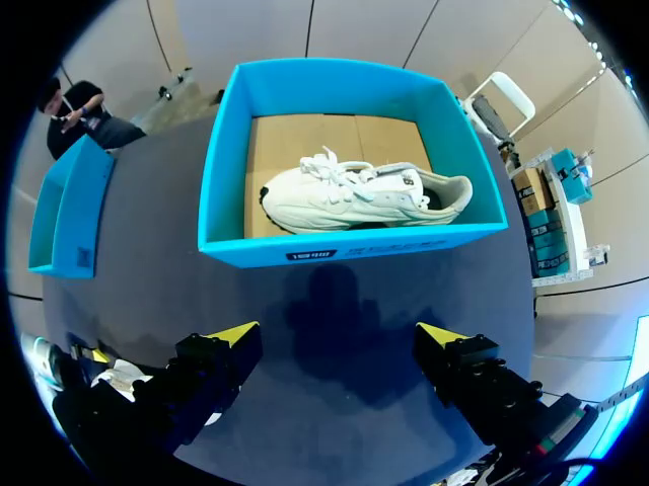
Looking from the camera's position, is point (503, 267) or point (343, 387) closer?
point (343, 387)

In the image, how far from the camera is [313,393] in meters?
0.28

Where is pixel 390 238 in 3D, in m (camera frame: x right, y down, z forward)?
(0.051, -0.010, 0.204)

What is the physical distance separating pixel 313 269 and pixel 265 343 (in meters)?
0.14

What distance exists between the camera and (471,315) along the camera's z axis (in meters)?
0.34

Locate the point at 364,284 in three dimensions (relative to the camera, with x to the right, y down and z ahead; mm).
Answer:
(40, 54, 323)

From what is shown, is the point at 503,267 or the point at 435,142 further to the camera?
the point at 503,267

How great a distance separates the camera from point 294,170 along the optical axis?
272mm

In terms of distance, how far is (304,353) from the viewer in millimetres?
289

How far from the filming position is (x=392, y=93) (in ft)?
1.05

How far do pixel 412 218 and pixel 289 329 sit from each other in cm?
23.1

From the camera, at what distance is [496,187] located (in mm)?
241

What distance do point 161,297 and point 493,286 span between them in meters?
0.64

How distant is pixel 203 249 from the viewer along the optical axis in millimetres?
162

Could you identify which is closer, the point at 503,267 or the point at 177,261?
the point at 177,261

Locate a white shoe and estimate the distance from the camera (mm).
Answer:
(365,193), 234 mm

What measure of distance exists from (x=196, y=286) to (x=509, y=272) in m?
0.64

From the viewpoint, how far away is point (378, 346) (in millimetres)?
308
